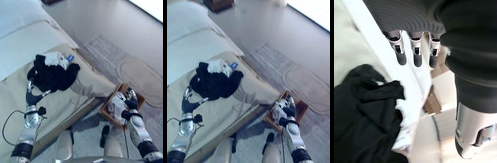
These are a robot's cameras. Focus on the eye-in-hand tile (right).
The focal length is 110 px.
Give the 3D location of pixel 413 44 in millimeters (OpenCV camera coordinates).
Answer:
(-2, -47, 139)

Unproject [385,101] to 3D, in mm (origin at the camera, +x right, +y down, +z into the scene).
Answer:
(-81, 55, 285)

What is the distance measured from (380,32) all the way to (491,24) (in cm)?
58.8

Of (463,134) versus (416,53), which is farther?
(416,53)

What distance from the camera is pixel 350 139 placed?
0.654 ft

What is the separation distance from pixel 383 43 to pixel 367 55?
0.519ft

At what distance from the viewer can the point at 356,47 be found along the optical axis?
36.6 cm

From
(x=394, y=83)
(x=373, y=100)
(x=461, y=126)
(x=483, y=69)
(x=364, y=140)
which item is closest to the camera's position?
(x=483, y=69)

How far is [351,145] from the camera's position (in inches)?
7.69

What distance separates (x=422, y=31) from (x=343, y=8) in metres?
0.435

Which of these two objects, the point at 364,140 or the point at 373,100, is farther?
the point at 373,100

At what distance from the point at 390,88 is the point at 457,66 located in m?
0.284

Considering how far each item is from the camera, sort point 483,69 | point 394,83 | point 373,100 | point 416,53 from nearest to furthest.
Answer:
point 483,69
point 416,53
point 373,100
point 394,83

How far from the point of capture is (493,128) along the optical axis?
78 mm

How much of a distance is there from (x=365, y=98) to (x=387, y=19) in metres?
0.222

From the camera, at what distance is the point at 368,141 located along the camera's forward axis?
0.684ft

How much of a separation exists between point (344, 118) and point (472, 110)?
0.767 feet

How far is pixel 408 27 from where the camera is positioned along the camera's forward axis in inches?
3.15

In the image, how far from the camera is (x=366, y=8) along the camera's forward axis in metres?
0.511

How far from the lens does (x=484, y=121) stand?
0.070 metres

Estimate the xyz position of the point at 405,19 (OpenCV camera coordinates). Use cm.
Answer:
(-0.7, -4.1, 7.3)

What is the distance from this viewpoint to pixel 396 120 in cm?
32.8

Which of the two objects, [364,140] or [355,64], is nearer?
[364,140]
